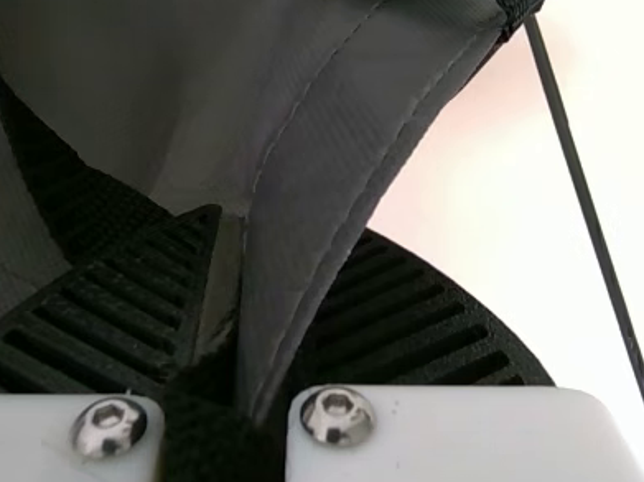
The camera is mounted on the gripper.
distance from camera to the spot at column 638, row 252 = 0.537 meters
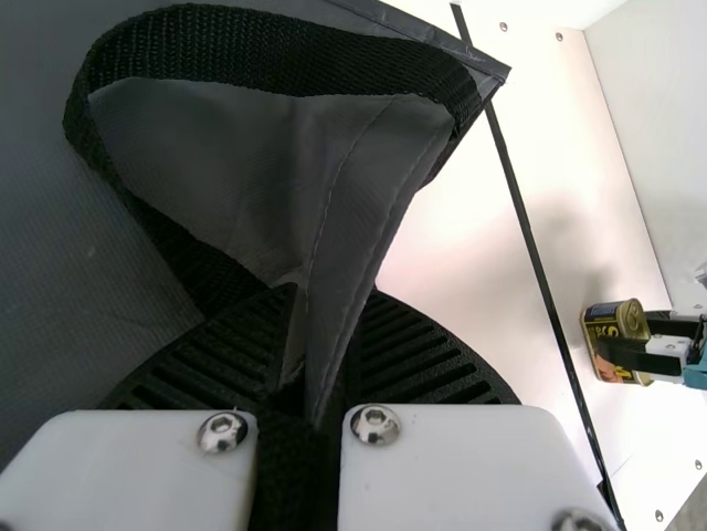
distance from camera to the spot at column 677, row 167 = 0.626 meters
